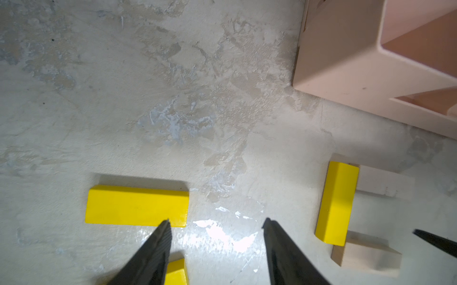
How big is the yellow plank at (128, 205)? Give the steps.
Actual size ≈ 9.0 cm
Edges: (87, 203), (187, 210)
Apparent size = √((187 - 87)² + (210 - 203)²) = 100 px
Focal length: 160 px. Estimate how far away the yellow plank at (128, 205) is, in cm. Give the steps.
Distance = focal length × actual size / apparent size = 160 × 9.0 / 100 = 14.4 cm
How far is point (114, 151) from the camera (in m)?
0.162
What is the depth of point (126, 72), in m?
0.165
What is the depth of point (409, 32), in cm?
15.5
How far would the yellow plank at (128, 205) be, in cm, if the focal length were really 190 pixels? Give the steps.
Distance = focal length × actual size / apparent size = 190 × 9.0 / 100 = 17.1 cm
